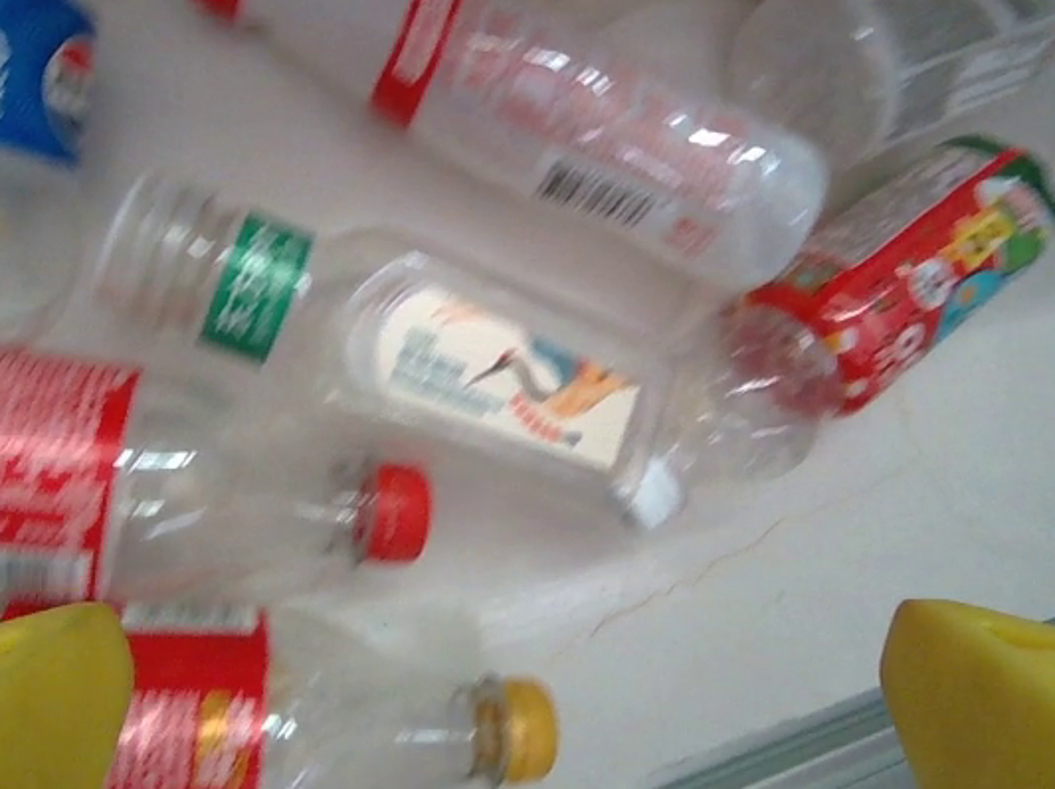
Operator: Splitting the image down the middle, would the left piece hold more or less of the red label at (4, 441) than the right piece?
Robot: more
Operator: If the arm is centered on the yellow cap at (533, 734) and needs to be centered on the green label at (264, 273), does it move right or left in the camera view?
Robot: left
Operator: At the same distance, could all of the red label at (4, 441) be captured in a frame sized to just contain the yellow cap at (533, 734)?
Robot: no
Operator: Looking at a see-through print of this image from the printed side, is the yellow cap at (533, 734) to the left or right of the red label at (4, 441)?
Robot: right
Operator: If the yellow cap at (533, 734) and the red label at (4, 441) were each laid flat in a case, which would need the shorter case, the yellow cap at (533, 734) or the red label at (4, 441)?
Robot: the yellow cap
